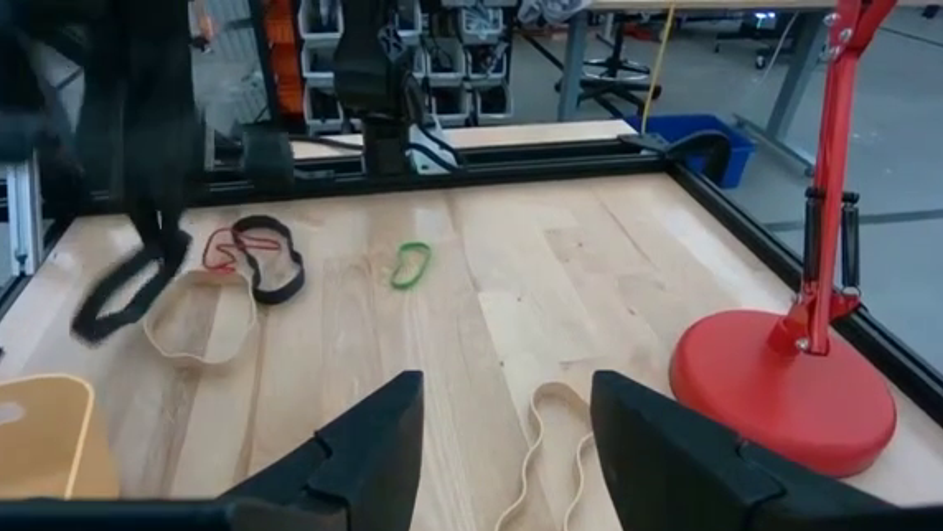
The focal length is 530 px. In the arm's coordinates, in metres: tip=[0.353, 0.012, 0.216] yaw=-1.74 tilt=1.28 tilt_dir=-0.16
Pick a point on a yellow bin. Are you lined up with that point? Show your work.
Yellow bin: at (17, 431)
Spot straight below the gripper: below the image
Gap right in the image ≈ -0.273 m
Gap up in the image ≈ 0.125 m
Image right, in the arm's axes = (cos(yaw), sin(yaw)) = (cos(-1.74), sin(-1.74)) = (-0.168, -0.986)
Image up, in the arm's axes = (-sin(yaw), cos(yaw)) = (0.986, -0.168)
Move = gap right * image right + gap up * image up = -0.273 * (-0.168, -0.986) + 0.125 * (0.986, -0.168) = (0.169, 0.248) m
Goal = tip + move = (0.353, 0.012) + (0.169, 0.248) = (0.522, 0.260) m
Length of the move = sqrt(0.169^2 + 0.248^2) = 0.300 m
Lined up (within 0.02 m)? 0.300 >= 0.02, so no
